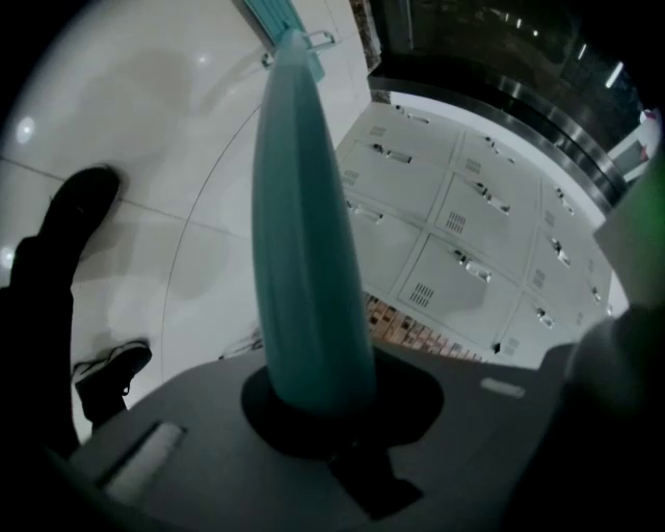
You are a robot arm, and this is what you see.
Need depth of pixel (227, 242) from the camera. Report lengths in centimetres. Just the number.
41.8
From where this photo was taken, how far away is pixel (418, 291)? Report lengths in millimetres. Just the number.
461
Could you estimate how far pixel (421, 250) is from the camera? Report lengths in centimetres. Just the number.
46.9
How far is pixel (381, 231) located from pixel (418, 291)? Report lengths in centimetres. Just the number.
23.2
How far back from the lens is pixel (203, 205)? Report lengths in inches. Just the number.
12.3
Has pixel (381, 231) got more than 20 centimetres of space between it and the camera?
Yes.
